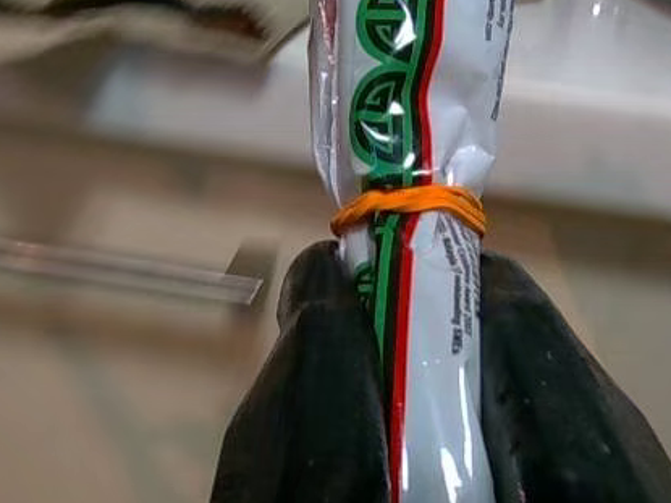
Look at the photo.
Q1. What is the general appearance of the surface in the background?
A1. A blurred, beige surface

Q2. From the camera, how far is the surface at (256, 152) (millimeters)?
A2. around 225 millimetres

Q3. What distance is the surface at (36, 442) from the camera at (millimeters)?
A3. around 348 millimetres

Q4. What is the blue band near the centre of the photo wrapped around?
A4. The band is orange, not blue.

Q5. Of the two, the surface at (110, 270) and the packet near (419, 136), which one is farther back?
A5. the surface at (110, 270)

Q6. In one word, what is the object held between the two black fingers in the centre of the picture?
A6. Packet

